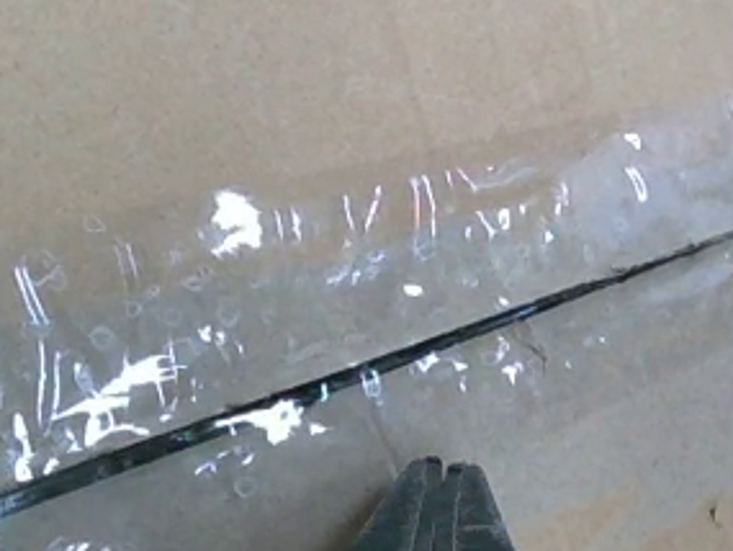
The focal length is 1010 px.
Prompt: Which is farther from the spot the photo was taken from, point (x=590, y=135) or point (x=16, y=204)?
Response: Between point (x=590, y=135) and point (x=16, y=204), the one lying at greater depth is point (x=590, y=135).

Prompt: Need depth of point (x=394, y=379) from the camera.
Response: Seen from the camera, point (x=394, y=379) lies at a depth of 14.4 cm.

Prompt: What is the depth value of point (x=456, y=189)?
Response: The estimated depth of point (x=456, y=189) from the camera is 15.6 cm.

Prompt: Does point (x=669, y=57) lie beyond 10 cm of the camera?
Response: Yes

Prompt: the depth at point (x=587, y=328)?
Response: In camera coordinates, point (x=587, y=328) has a depth of 16.6 cm.

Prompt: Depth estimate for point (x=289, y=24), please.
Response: Along the camera's viewing axis, point (x=289, y=24) is 14.5 cm out.

